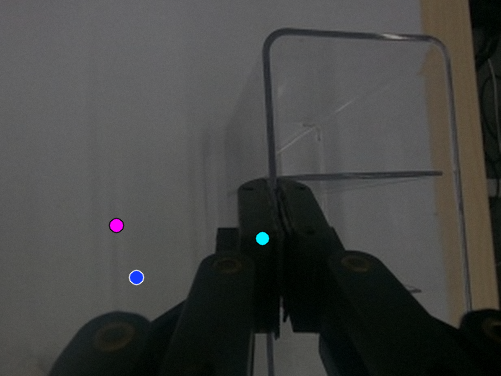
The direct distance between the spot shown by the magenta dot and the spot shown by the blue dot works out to 31 mm.
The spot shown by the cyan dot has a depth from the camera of 83 mm.
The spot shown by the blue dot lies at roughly 193 mm from the camera.
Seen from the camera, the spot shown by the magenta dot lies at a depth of 191 mm.
